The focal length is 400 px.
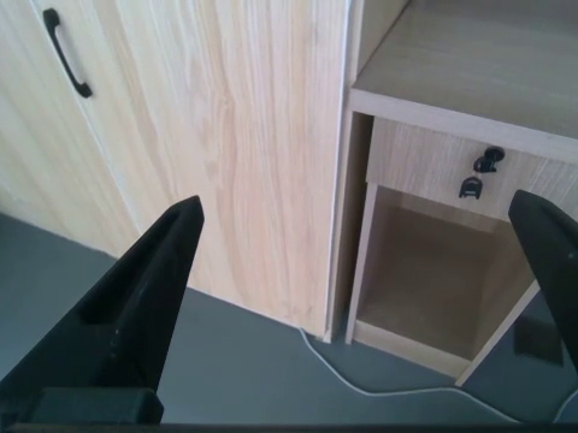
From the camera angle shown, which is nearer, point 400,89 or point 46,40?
point 400,89

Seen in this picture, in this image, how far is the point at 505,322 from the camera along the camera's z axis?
0.646 meters

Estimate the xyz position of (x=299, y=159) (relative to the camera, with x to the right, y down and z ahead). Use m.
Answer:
(0.016, -0.078, 0.547)

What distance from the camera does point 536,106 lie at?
411 mm

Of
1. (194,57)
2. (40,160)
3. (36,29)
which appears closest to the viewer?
(194,57)

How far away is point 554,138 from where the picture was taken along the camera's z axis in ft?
1.246

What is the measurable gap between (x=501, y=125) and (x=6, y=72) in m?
0.755

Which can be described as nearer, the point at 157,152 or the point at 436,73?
the point at 436,73

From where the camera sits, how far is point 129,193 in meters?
0.778

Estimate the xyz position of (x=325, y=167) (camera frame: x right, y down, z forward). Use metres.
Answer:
(0.052, -0.065, 0.538)

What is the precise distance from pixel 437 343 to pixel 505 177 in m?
0.498

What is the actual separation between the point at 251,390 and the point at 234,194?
49.6 cm

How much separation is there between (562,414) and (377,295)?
0.484 metres

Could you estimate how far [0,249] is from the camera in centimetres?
118.6

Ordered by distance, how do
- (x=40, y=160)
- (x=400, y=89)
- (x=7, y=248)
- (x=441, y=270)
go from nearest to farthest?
(x=400, y=89), (x=40, y=160), (x=441, y=270), (x=7, y=248)

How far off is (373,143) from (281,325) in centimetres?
62.8

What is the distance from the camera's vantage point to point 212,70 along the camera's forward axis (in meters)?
0.503

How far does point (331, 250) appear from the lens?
0.661m

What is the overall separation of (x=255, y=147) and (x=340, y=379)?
0.606 meters

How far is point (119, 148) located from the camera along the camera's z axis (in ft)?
2.270

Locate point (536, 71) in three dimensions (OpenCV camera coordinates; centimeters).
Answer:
(30.4, -17.8, 46.0)

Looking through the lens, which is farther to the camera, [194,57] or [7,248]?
[7,248]

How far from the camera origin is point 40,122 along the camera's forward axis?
741 millimetres
